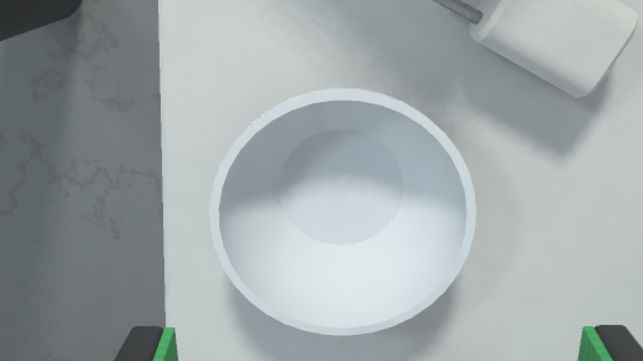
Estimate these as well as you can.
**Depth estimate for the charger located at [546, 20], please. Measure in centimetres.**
20.6 centimetres

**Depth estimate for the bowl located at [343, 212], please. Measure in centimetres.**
25.1 centimetres

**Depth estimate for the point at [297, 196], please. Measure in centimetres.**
24.9 centimetres

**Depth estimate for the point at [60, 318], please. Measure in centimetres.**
103.5 centimetres

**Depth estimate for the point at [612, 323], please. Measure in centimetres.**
27.1 centimetres

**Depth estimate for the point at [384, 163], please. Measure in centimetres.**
24.5 centimetres

